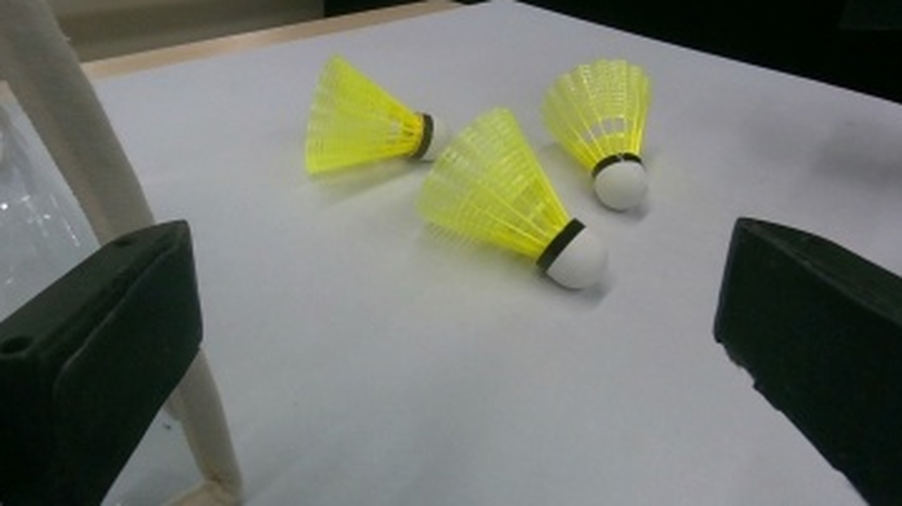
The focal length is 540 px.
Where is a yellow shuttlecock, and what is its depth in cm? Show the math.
Pixel: (595, 108)
Opposite edges: (551, 133), (641, 135)
Apparent size = √((641 - 551)² + (135 - 133)²) = 90 px
Actual size ≈ 5.0 cm
Depth = focal length · actual size / apparent size = 540 · 5.0 / 90 = 30.0 cm
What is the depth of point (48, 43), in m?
0.083
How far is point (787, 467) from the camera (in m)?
0.171
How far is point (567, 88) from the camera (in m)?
0.309
